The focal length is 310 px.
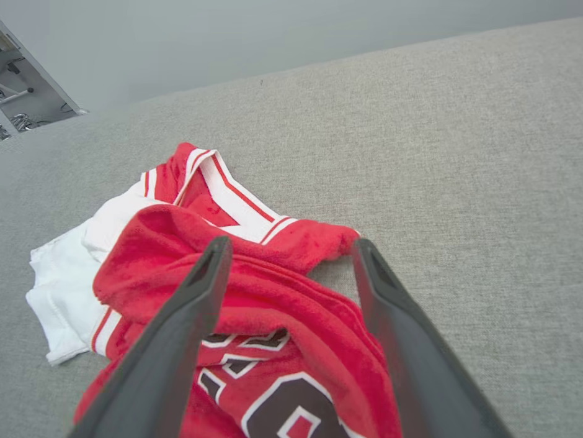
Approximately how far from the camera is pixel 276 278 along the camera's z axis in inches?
6.24

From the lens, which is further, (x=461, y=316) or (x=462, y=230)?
(x=462, y=230)

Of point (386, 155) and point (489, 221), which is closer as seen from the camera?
point (489, 221)

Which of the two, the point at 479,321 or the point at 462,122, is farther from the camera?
the point at 462,122

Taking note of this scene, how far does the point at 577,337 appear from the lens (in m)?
0.14

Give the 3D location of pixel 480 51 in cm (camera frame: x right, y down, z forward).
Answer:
(18.6, -16.5, 29.9)

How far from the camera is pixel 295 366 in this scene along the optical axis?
0.14 meters

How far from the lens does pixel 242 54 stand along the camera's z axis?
0.59 meters

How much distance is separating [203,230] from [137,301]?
0.162 feet

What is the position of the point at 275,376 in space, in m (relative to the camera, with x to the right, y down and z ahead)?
(-0.007, 0.074, 0.142)

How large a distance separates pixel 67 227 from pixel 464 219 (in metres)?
0.34

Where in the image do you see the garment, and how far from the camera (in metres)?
(257, 293), 0.152 metres

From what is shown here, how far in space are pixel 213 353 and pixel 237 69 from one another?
1.976 feet

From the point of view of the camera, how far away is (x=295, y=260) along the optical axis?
0.544 feet

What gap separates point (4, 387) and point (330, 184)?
28.6cm

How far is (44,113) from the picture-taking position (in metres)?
1.57

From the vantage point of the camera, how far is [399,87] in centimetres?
28.7

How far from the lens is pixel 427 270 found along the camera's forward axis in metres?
0.18
